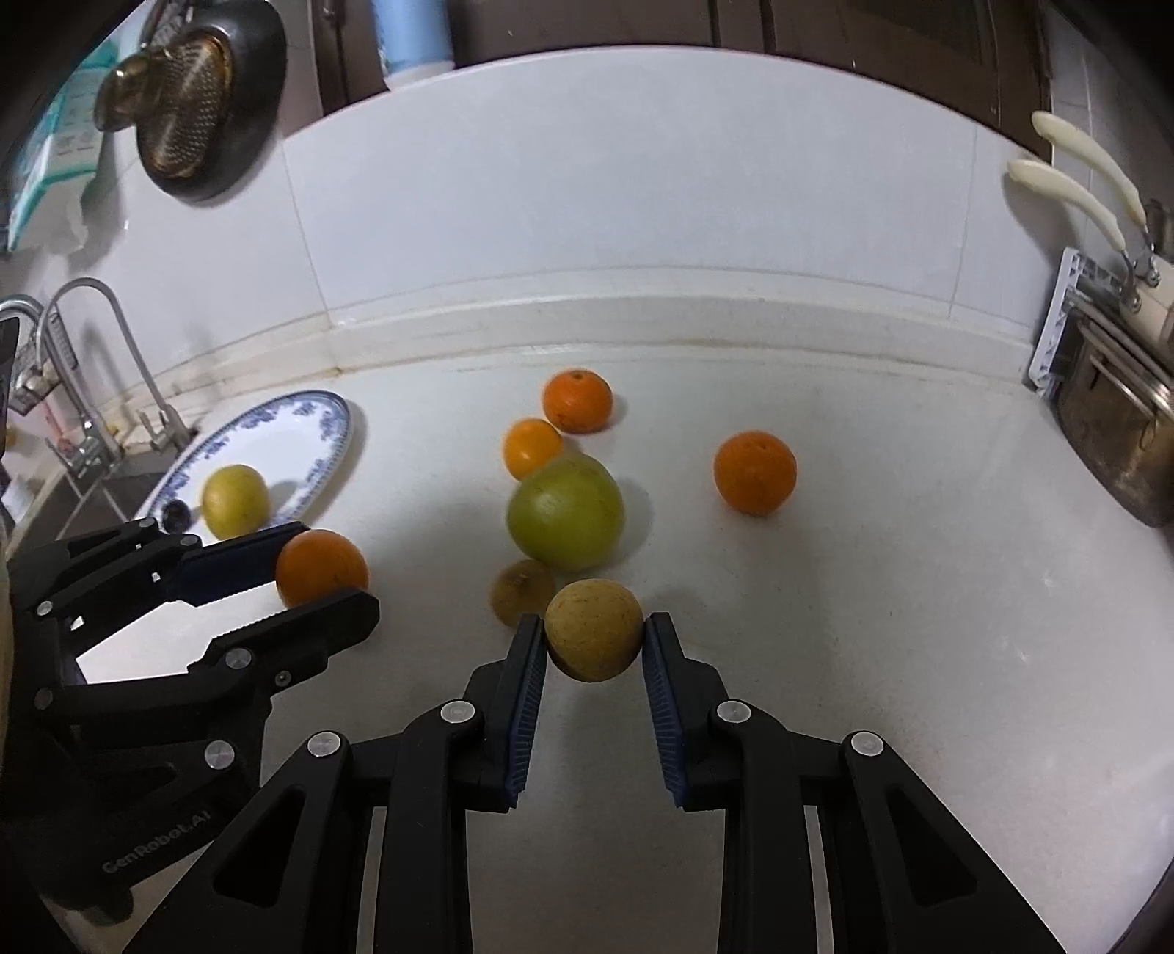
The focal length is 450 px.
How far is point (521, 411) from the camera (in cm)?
29.4
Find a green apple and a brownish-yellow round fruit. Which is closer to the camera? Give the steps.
Green apple: at (564, 518), depth: about 17.1 cm
Brownish-yellow round fruit: at (593, 617), depth: about 10.8 cm
Comparison: 10.8 < 17.1
Closer: brownish-yellow round fruit
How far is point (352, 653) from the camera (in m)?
0.173
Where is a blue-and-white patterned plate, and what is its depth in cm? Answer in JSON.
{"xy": [291, 439], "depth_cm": 29.6}
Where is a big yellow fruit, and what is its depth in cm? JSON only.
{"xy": [234, 498], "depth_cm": 20.1}
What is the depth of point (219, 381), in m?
0.389
